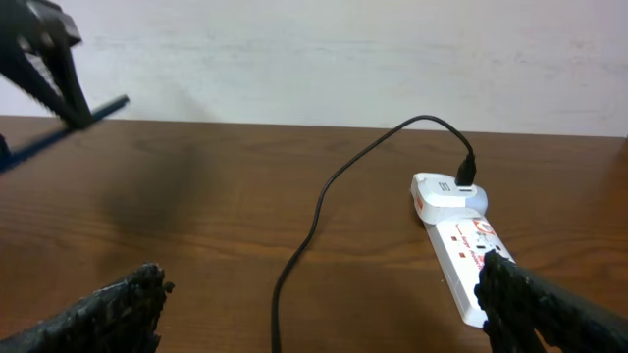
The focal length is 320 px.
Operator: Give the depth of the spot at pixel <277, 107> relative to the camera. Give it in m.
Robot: about 0.600m
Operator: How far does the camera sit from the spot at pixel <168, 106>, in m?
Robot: about 0.615m
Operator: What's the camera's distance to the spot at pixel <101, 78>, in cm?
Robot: about 59.5cm
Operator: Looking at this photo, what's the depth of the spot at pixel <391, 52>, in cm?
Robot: about 53.6cm
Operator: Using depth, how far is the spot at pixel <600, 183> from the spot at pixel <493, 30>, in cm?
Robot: about 28.0cm
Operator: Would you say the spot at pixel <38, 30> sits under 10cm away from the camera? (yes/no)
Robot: no
